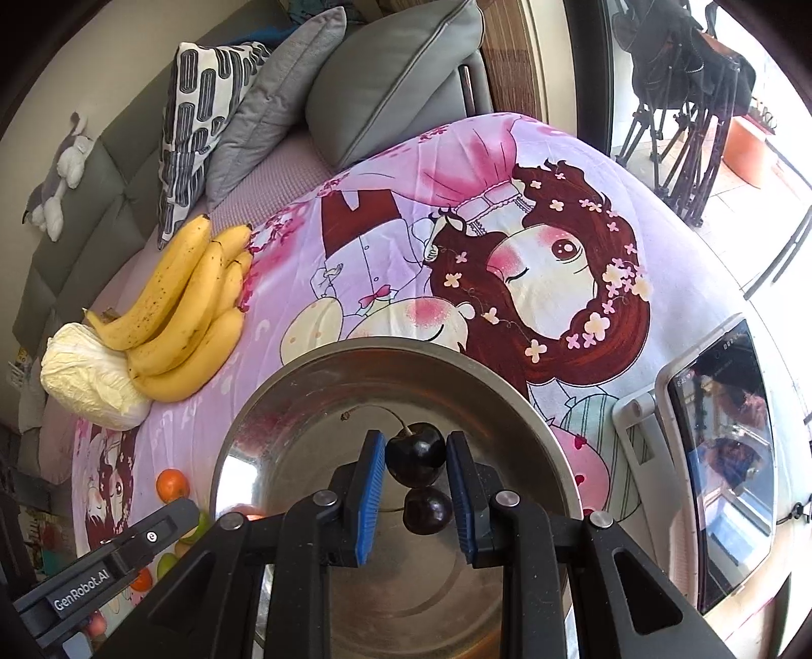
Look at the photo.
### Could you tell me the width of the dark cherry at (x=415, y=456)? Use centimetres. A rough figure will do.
That'd be about 3 centimetres.

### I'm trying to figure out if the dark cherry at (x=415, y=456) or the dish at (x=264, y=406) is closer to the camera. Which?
The dark cherry.

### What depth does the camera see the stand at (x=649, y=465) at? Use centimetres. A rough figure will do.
Looks like 13 centimetres.

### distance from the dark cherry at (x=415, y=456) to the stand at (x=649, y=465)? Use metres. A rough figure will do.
Somewhere around 0.13 metres.

